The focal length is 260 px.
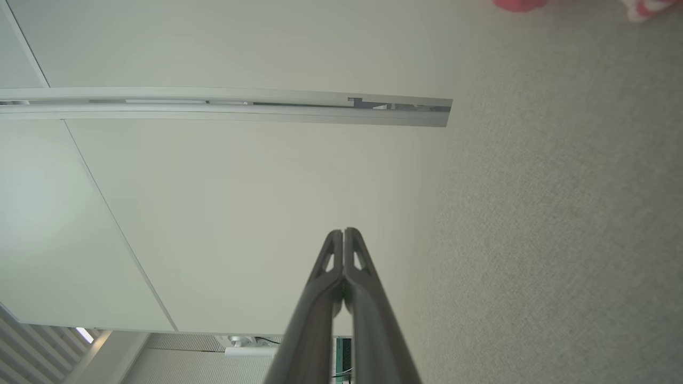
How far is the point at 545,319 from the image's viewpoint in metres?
0.17

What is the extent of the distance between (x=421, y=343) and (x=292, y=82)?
0.63 metres

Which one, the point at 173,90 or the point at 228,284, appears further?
the point at 228,284

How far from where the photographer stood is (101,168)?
771 mm

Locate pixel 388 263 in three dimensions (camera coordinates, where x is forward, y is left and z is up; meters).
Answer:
(0.941, -0.174, -0.181)

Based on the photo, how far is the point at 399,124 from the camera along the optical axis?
0.68 meters

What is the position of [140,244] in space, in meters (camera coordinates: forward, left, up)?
(0.930, 0.716, -0.113)

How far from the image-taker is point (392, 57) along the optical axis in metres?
0.60

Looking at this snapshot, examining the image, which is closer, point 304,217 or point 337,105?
point 337,105

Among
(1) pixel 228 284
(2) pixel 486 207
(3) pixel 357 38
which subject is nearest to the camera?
(2) pixel 486 207

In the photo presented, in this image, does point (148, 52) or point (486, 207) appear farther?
point (148, 52)

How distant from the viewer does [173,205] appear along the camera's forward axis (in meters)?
0.83

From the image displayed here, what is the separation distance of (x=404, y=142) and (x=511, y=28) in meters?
0.48

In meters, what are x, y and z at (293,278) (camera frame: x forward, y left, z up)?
(0.998, 0.176, -0.249)

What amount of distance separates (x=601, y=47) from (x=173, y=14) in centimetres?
75.5

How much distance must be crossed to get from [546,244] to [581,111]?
86mm

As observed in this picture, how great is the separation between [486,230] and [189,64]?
0.73 metres

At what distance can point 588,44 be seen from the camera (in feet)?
0.48

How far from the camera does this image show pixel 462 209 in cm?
30.1

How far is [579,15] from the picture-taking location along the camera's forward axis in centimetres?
15.1

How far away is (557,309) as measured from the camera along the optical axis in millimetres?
165

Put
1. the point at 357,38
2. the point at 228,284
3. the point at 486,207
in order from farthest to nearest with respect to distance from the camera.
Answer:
the point at 228,284 → the point at 357,38 → the point at 486,207

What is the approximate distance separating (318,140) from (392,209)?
0.31 m
